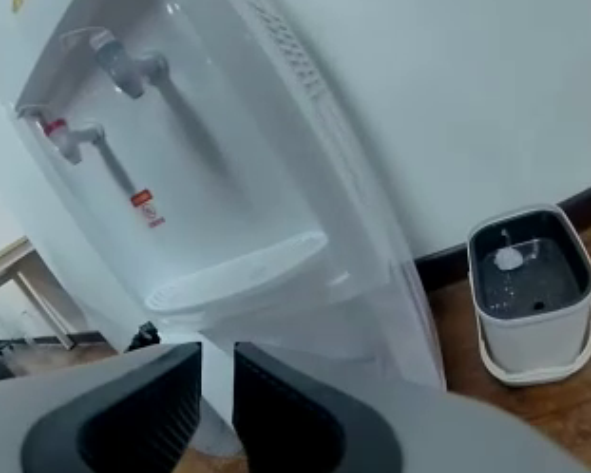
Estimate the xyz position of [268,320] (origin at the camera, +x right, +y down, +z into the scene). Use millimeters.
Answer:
(-24, 82, 278)

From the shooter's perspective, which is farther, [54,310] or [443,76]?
[54,310]

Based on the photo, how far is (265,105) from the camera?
0.179 meters

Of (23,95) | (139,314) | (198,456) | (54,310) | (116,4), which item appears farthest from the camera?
(54,310)

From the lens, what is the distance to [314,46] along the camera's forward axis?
47.6 centimetres

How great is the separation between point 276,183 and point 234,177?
38mm

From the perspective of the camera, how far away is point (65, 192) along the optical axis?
0.851 feet

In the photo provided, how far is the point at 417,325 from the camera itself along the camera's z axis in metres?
0.300

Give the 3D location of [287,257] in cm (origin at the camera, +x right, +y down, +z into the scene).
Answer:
(-0.6, 1.7, 23.7)

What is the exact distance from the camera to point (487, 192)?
558 mm

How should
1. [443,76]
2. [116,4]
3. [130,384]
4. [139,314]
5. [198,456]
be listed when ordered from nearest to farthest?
[130,384], [116,4], [443,76], [198,456], [139,314]

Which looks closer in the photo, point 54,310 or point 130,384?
point 130,384

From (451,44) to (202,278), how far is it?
557mm

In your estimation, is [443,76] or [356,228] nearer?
[356,228]

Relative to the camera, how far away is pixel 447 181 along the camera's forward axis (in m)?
0.566

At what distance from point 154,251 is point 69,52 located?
23.5 cm

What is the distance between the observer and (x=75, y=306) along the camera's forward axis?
1370mm

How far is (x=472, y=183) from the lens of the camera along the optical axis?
55.6cm

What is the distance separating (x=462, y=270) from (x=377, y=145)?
35.9 cm

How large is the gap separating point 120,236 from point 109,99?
15.9cm

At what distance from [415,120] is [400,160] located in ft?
0.271

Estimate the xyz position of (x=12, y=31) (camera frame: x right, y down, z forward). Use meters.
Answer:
(-0.273, -0.205, 0.151)

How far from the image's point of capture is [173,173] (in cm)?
24.9
